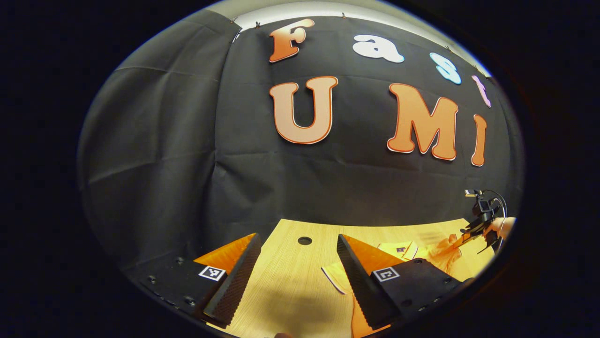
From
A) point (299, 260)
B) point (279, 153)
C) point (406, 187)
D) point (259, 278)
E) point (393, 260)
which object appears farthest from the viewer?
point (279, 153)

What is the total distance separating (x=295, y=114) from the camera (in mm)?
610

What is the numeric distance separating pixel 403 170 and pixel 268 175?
59.6cm

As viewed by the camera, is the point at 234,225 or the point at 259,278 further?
the point at 234,225

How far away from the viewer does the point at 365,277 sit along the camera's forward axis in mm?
65

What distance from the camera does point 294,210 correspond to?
74.8 cm

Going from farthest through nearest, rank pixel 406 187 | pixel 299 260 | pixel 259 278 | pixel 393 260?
pixel 406 187
pixel 299 260
pixel 259 278
pixel 393 260

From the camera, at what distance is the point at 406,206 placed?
55.0 centimetres

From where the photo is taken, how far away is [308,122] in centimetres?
60.1

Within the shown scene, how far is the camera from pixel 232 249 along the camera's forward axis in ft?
0.33

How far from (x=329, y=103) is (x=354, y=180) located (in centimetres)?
36.4

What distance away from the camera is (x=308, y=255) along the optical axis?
0.46 meters

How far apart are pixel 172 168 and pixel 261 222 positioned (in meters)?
0.53

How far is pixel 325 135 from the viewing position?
57.8cm

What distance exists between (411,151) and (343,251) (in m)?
0.55

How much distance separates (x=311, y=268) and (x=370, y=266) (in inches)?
16.42

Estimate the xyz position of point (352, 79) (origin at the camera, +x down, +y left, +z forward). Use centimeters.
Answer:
(-41.7, -20.6, 46.4)

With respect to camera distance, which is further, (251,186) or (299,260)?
(251,186)

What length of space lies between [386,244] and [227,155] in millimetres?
824

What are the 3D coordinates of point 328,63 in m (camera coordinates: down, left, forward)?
(-0.529, -0.121, 0.477)

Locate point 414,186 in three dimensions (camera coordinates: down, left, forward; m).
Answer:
(0.068, -0.481, 0.502)

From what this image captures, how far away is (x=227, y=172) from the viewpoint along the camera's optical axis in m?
0.67
